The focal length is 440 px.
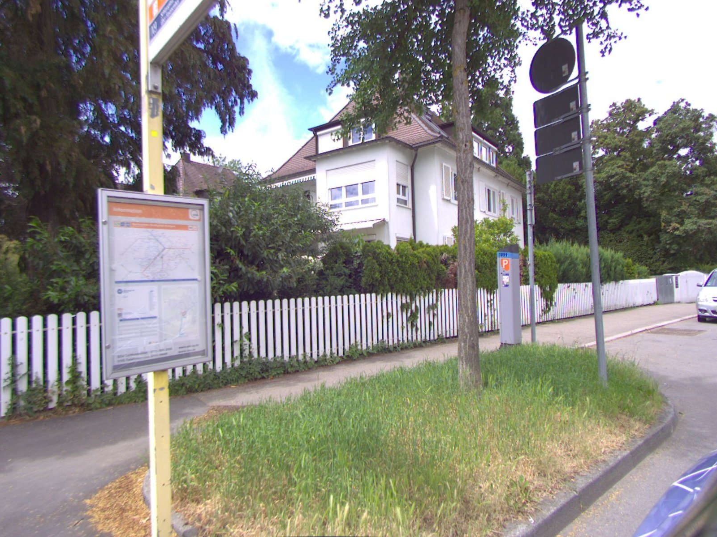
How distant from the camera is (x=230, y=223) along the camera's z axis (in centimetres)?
668

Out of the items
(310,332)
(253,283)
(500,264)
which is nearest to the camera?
(253,283)

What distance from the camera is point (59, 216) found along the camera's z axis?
7.54 m

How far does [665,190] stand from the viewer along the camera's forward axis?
92.3 ft

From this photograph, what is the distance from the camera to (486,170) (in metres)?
22.8

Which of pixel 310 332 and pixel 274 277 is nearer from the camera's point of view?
pixel 274 277

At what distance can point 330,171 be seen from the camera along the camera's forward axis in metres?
18.7

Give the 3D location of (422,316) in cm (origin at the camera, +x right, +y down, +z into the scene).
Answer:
(130, 96, 929)

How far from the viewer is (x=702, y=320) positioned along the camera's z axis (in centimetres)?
1378

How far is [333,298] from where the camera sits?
24.7ft

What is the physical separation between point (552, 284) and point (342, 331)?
8060 millimetres

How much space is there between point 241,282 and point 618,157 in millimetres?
26763

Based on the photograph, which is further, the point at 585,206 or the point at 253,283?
the point at 585,206

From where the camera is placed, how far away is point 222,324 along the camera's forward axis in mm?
6226

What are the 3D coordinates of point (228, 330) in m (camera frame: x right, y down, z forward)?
(-1.84, 0.85, 6.19)

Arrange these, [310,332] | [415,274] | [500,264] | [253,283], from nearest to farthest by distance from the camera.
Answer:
1. [253,283]
2. [310,332]
3. [500,264]
4. [415,274]

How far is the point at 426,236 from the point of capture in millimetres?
18332

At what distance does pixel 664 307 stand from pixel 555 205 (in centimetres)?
1490

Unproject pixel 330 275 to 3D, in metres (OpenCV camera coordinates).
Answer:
(-0.51, 0.12, 7.99)

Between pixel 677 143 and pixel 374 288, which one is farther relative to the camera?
pixel 677 143

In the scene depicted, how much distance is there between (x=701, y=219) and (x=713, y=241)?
13.1ft

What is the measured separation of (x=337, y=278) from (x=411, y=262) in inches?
67.6

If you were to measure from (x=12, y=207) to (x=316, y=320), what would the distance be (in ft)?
18.8
